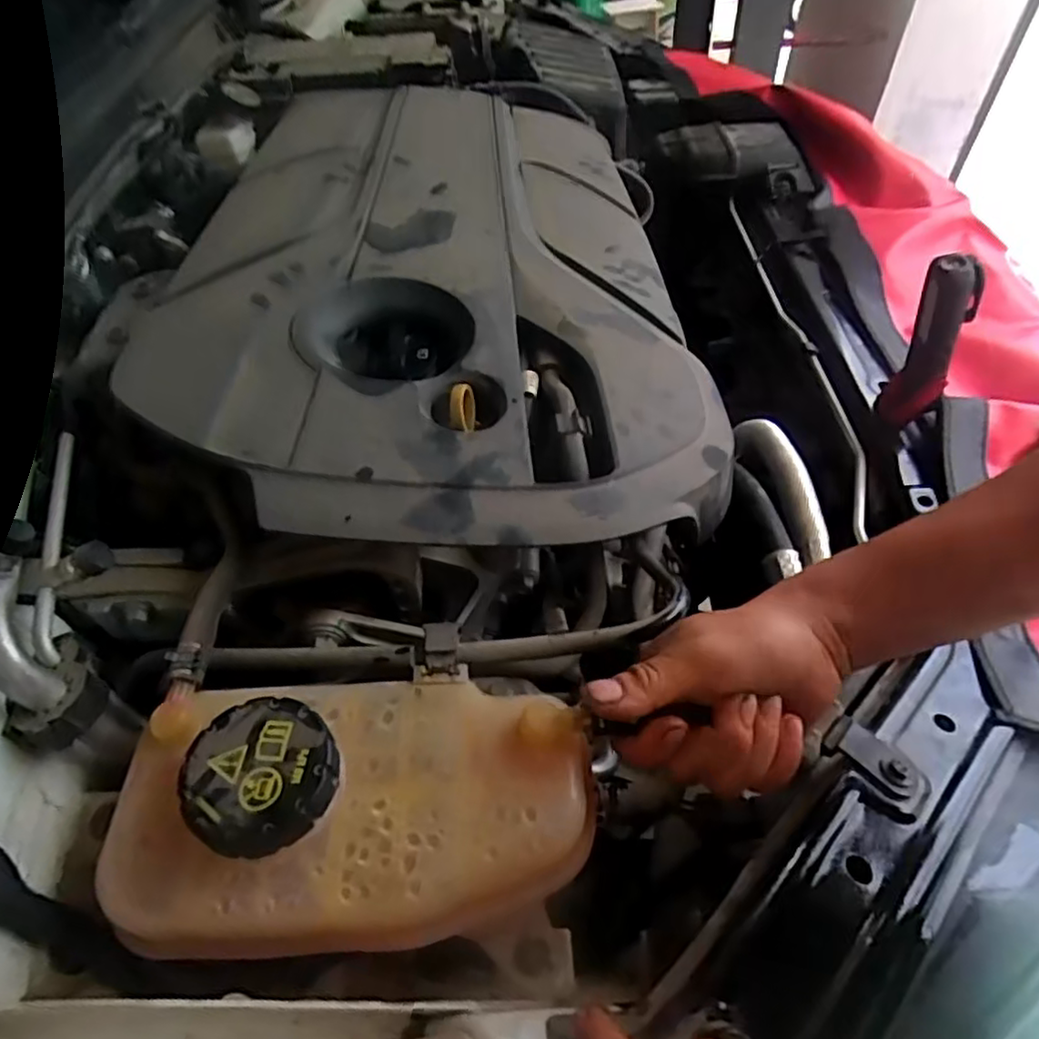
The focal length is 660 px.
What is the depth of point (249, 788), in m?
0.29
